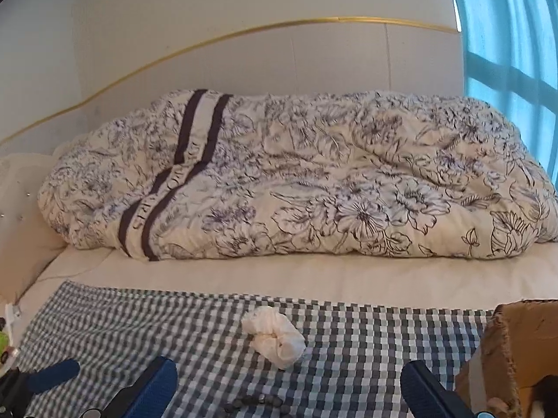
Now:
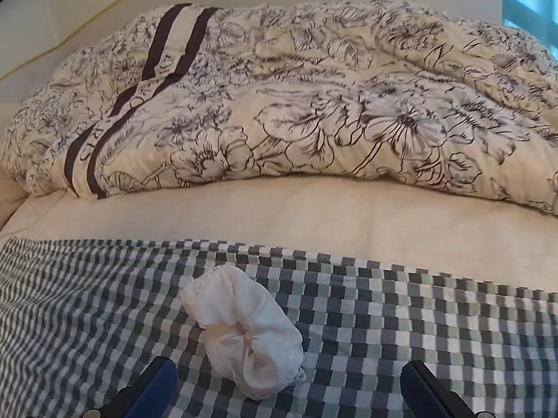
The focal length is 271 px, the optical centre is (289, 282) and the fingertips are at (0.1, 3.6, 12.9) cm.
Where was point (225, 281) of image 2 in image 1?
[266, 313]
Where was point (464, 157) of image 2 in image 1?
[399, 235]
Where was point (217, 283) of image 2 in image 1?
[262, 314]
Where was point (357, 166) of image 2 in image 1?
[334, 247]
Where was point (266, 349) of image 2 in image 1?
[288, 341]
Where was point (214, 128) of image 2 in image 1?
[246, 222]
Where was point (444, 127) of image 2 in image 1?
[388, 216]
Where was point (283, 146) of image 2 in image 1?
[290, 237]
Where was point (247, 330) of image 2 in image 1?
[278, 334]
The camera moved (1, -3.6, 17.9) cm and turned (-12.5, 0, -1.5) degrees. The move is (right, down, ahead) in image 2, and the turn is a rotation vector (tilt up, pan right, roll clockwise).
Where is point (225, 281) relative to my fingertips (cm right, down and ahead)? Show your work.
In image 1: (266, 313)
Lens distortion: small
Corrected for the turn = (266, 313) rotated by (12.5, 0, 1.5) degrees = (266, 253)
Parallax in x = 266 - 225 = 41 px
Pixels from centre = 266 - 289 = -23 px
Depth = (focal length × move right - pixels from centre × move ahead) / parallax = (271 × 1 - (-23) × 17.9) / 41 = (271 - (-411.7)) / 41 = 682.7 / 41 = 16.7 cm
Right of the camera ≈ -4.1 cm
Down from the camera ≈ -0.1 cm
Offset = (right, down, depth) - fingertips = (-4.1, -0.1, 16.7) - (0.1, 3.6, 12.9) = (-4.2, -3.7, 3.8) cm
Between the fingers? no
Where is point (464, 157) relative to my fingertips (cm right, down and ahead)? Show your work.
In image 1: (399, 235)
Lens distortion: too large to triangulate
Depth by eye ≈ 20.4 cm
Right of the camera ≈ 17.2 cm
Down from the camera ≈ -12.3 cm
Offset = (right, down, depth) - fingertips = (17.2, -12.3, 20.4) - (0.1, 3.6, 12.9) = (17.1, -15.9, 7.5) cm
Between the fingers? no
